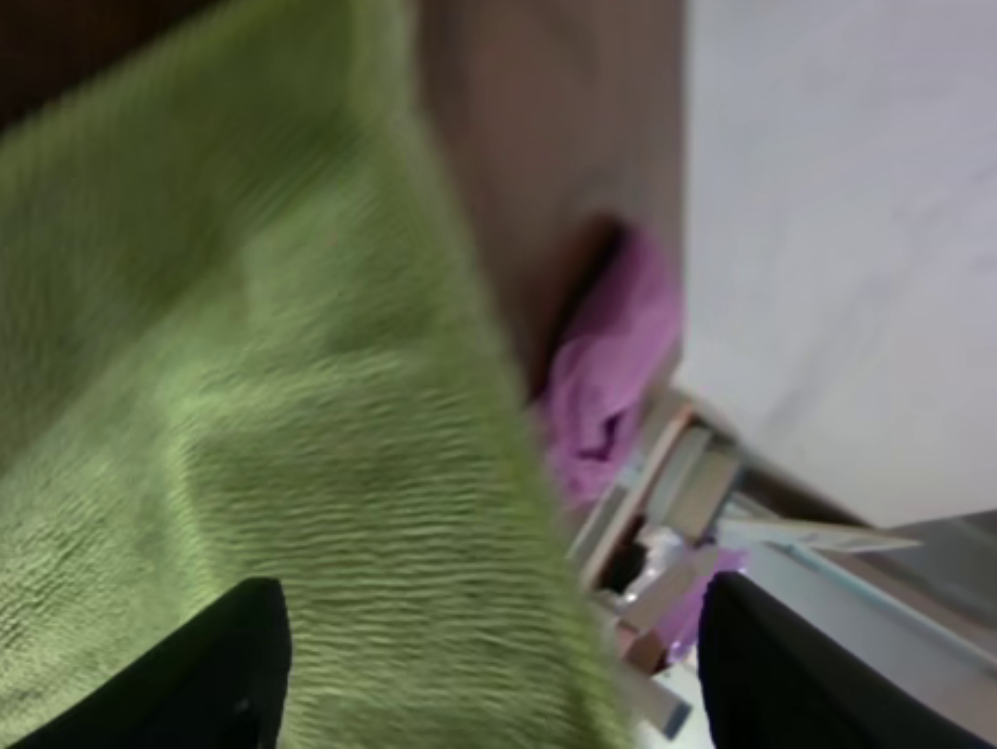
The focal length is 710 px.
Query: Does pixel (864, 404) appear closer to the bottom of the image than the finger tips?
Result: No.
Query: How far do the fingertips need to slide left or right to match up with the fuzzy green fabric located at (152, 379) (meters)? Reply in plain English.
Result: For the fingers to line up with the fuzzy green fabric, the hand should shift 0.059 m to the left.
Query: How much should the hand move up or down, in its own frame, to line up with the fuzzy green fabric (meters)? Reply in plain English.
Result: On the wrist cam picture, the fuzzy green fabric is away from where the fingers aim, vertically, by 0.013 m up.
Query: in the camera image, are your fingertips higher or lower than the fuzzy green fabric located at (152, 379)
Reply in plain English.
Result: In the camera image, the fingertips appear lower than the fuzzy green fabric located at (152, 379).
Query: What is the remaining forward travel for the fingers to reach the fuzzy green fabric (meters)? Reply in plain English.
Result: Ignoring sideways offset, the fuzzy green fabric is ahead of the fingertips along the gripper's axis by 0.041 m.
